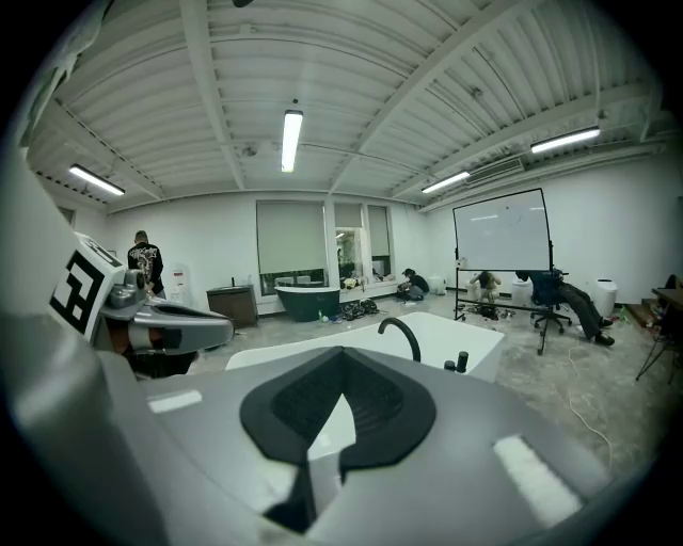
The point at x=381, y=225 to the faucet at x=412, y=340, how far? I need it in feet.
13.1

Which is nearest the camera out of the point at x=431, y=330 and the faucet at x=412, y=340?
faucet at x=412, y=340

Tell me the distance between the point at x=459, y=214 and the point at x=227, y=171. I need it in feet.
12.1

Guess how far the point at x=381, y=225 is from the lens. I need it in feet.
13.4

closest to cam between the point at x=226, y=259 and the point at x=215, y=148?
point at x=215, y=148

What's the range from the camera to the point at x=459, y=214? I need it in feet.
5.9

